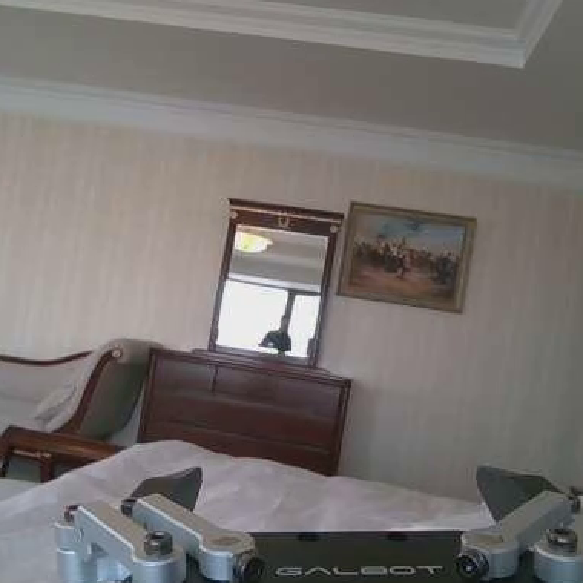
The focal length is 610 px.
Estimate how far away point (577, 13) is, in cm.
233.1
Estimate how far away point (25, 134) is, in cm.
385.0
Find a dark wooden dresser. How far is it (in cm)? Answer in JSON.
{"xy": [235, 405], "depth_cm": 327.2}
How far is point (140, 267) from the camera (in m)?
3.779
